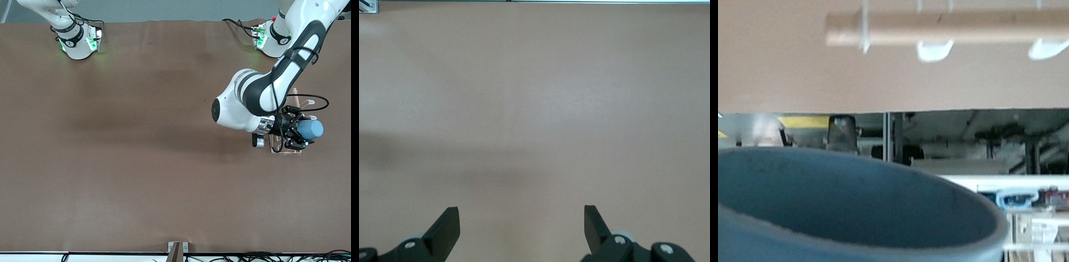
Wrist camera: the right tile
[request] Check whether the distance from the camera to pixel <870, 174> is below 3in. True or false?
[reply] false
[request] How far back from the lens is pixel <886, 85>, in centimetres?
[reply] roughly 78.3cm
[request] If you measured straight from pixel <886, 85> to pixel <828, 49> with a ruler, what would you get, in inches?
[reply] roughly 6.5in
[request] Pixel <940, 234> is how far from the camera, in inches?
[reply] roughly 4.9in
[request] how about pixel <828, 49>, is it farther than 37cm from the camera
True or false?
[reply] true
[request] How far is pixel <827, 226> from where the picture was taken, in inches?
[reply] roughly 5.3in
